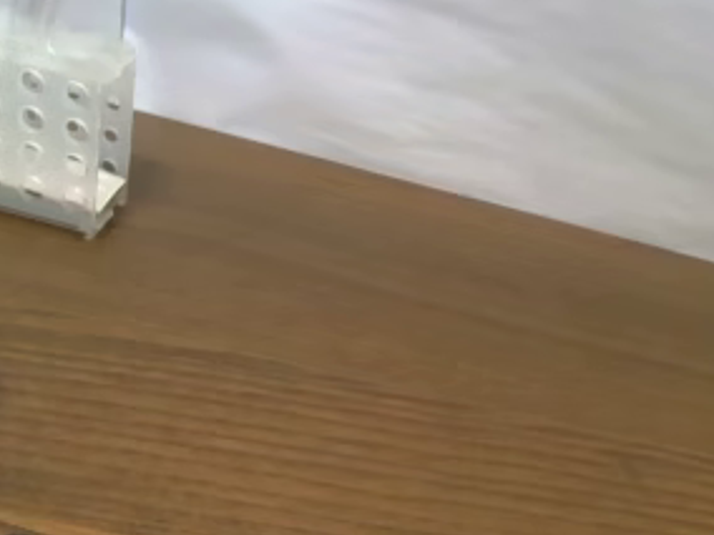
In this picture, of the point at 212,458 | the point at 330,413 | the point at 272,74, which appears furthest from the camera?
the point at 272,74

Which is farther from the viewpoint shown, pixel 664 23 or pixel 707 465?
pixel 664 23

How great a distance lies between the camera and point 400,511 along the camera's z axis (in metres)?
0.343

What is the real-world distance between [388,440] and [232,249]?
174mm

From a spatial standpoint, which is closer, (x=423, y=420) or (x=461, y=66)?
(x=423, y=420)

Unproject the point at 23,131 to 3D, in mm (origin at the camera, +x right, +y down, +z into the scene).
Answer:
(-170, -69, 456)

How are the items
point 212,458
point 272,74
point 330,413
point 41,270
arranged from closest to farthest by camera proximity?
point 212,458 < point 330,413 < point 41,270 < point 272,74

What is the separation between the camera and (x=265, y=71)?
61.8 cm

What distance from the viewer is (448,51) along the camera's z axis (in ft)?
1.957

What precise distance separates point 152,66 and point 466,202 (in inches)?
9.78

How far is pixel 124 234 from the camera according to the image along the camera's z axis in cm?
48.9

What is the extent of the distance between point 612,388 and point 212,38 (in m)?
0.368

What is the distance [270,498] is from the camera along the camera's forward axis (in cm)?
33.5

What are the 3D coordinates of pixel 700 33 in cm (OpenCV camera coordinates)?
(24.2, -16.5, 56.9)

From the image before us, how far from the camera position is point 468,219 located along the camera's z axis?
0.613m

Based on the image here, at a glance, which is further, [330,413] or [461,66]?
[461,66]

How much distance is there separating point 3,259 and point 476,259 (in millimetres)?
285

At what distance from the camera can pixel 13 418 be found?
0.346 m

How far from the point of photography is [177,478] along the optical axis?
0.335m

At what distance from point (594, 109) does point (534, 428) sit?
0.290 metres

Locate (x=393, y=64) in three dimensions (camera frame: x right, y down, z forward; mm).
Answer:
(28, -145, 605)

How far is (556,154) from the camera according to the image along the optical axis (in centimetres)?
62.6

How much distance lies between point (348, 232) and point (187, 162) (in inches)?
4.89
